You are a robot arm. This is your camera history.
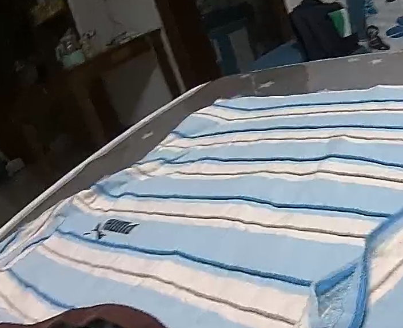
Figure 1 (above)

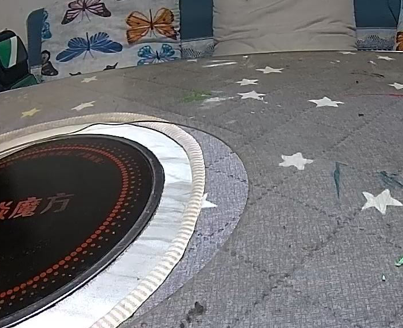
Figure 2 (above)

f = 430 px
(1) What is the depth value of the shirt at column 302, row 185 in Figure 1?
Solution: 29.7 centimeters
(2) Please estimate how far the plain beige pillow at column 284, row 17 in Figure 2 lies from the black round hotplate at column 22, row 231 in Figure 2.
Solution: 159.0 centimeters
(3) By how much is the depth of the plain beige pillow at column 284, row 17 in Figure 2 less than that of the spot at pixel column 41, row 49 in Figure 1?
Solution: 191.8 centimeters
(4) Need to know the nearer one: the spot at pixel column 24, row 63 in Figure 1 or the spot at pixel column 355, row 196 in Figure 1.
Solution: the spot at pixel column 355, row 196 in Figure 1
